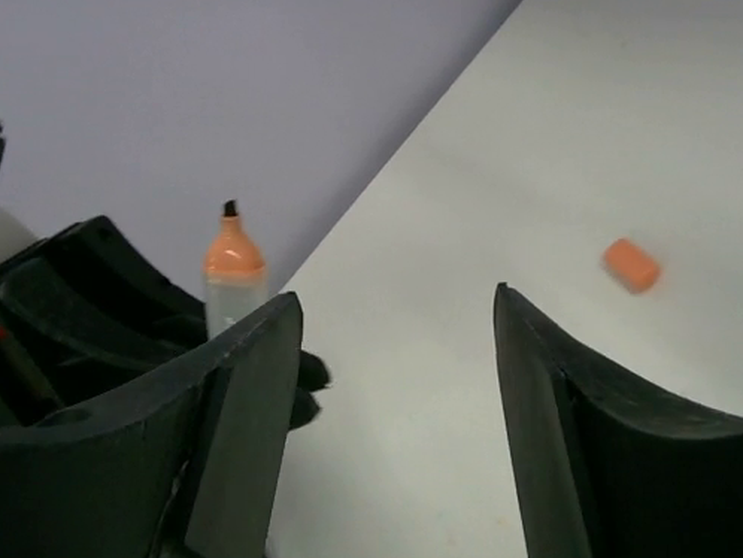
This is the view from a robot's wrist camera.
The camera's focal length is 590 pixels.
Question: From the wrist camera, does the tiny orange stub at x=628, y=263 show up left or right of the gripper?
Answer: Pretty sure it's right.

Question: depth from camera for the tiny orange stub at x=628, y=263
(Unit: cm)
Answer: 42.5 cm or so.

